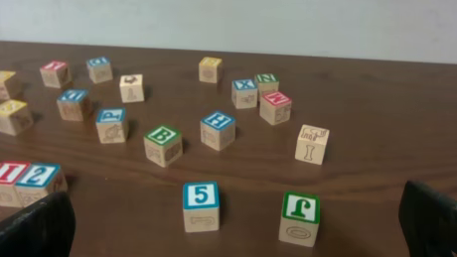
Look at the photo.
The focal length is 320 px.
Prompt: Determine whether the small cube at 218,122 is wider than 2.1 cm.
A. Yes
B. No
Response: A

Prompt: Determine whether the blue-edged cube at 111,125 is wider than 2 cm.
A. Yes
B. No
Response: A

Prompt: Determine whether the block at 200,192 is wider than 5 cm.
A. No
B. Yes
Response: A

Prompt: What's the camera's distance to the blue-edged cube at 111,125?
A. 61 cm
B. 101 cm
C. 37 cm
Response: C

